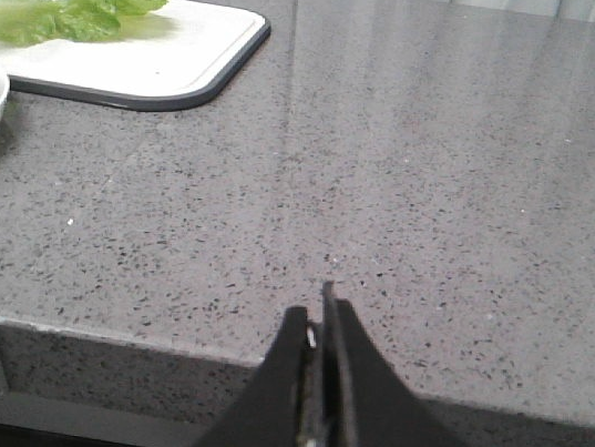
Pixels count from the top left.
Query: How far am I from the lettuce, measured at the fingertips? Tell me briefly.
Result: Measured at the fingertips, my distance to the lettuce is 378 millimeters.
